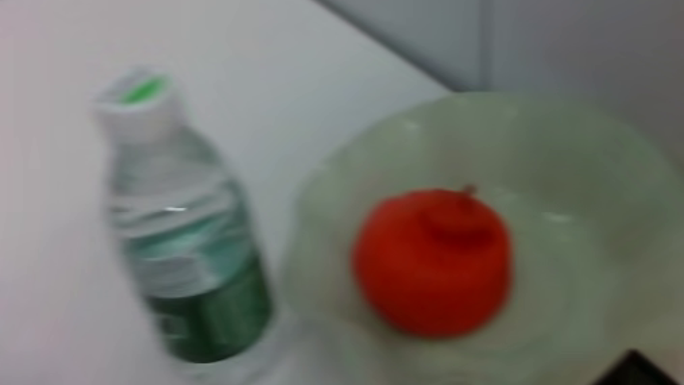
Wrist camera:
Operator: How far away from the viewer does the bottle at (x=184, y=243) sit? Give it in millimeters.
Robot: About 350mm.
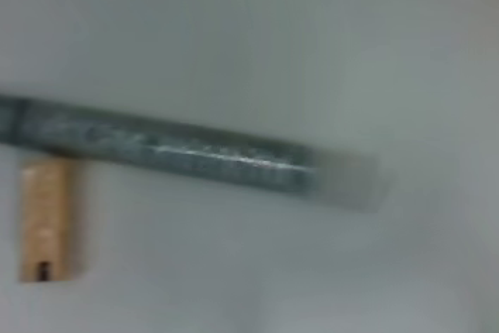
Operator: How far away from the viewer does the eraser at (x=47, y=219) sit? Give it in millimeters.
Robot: About 221mm.
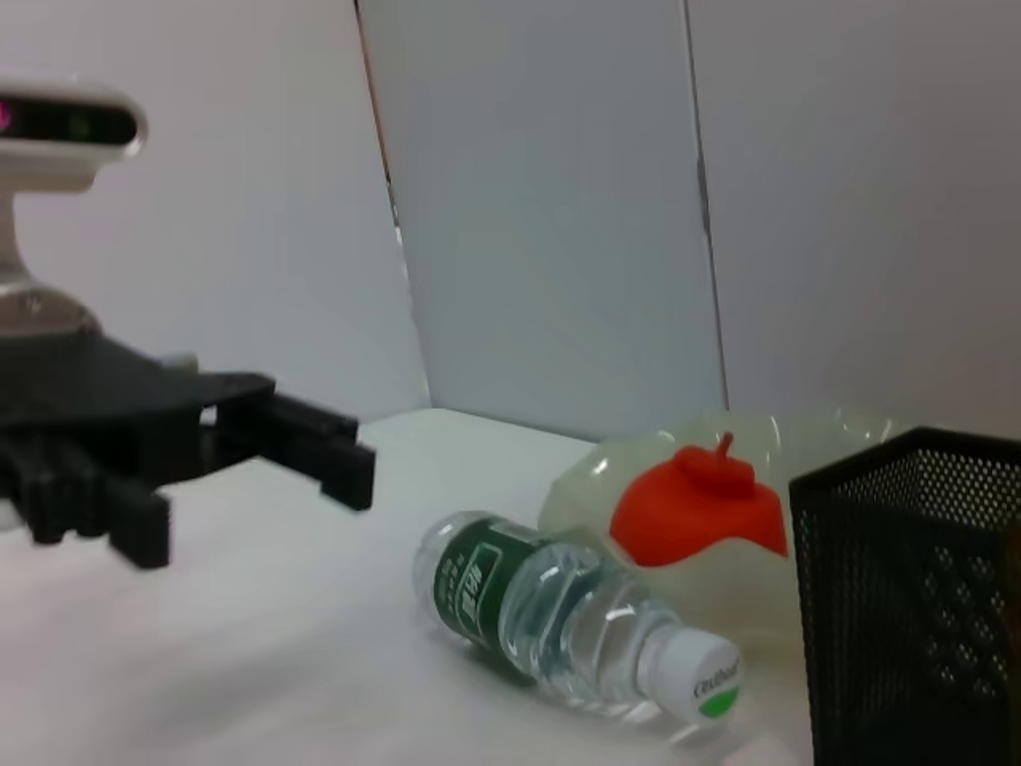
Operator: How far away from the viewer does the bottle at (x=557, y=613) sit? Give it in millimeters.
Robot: About 386mm.
